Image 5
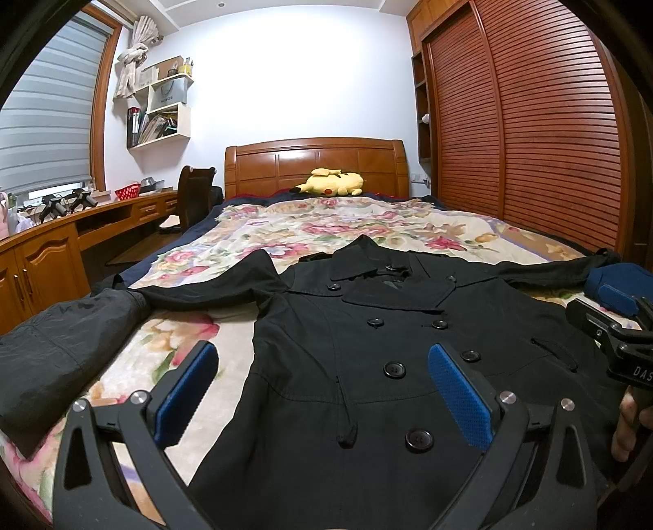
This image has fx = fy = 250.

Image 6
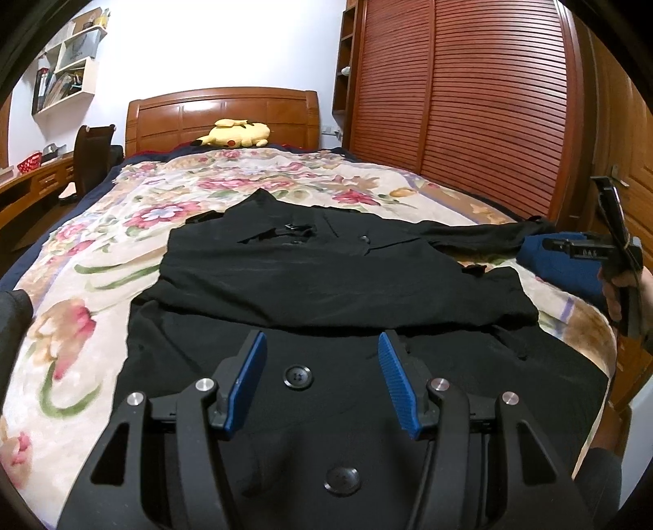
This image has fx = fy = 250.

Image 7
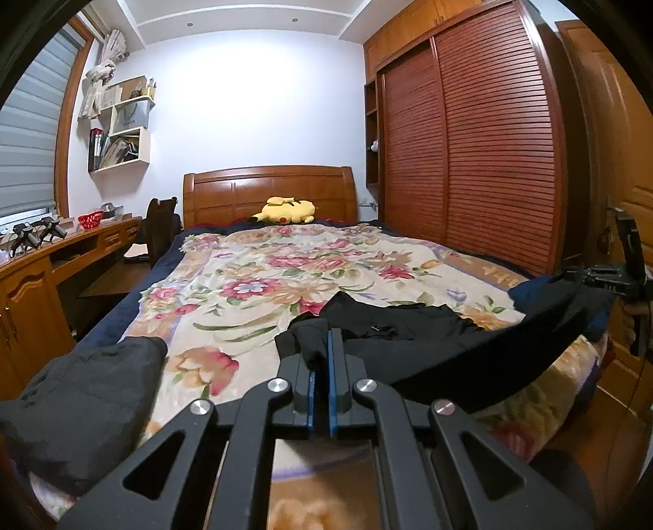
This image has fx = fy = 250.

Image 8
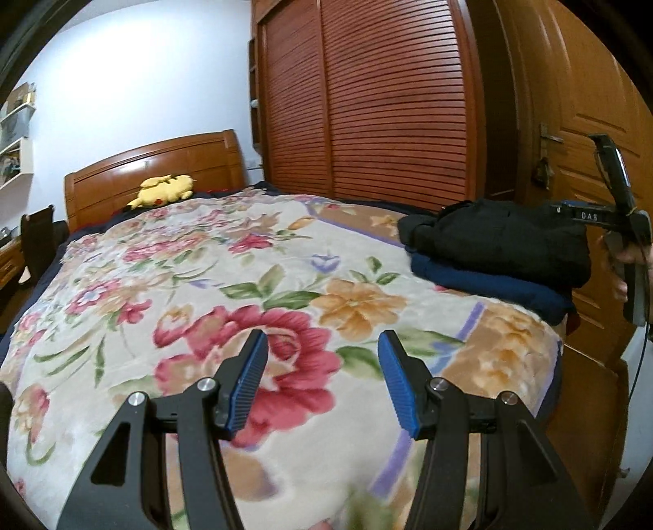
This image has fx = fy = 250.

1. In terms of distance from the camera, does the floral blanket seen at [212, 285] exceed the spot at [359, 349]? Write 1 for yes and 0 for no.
1
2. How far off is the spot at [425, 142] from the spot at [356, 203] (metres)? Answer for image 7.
Somewhere around 1.00 metres.
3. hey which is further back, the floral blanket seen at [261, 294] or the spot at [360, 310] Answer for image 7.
The floral blanket seen at [261, 294], by depth.
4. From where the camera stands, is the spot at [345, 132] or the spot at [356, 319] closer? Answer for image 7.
Closer: the spot at [356, 319]
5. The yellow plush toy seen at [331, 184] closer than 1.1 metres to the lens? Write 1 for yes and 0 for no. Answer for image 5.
0
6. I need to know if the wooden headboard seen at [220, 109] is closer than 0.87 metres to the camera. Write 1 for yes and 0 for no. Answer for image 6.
0
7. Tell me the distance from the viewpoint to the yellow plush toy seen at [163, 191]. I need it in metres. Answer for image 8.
1.29 metres, roughly.
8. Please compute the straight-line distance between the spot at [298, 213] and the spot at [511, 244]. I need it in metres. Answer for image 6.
0.46 metres
